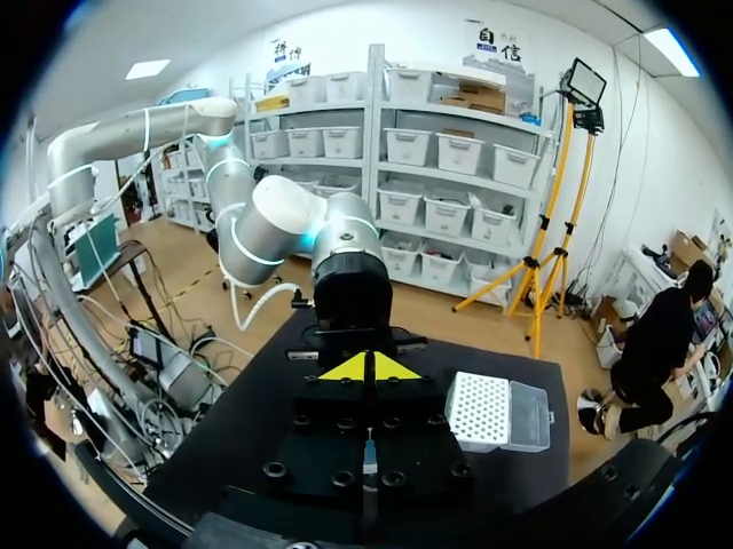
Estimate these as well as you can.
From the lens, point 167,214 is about 120 inches away.
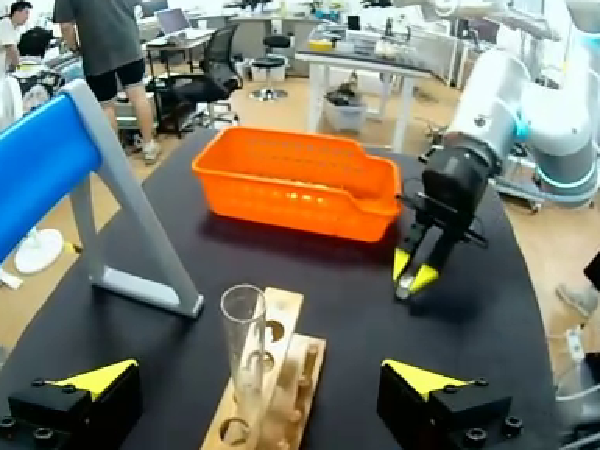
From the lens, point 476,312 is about 15 inches away.
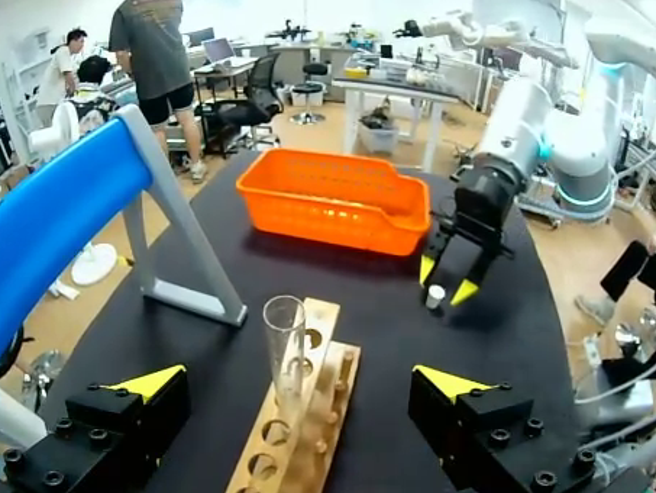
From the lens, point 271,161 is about 21 inches away.
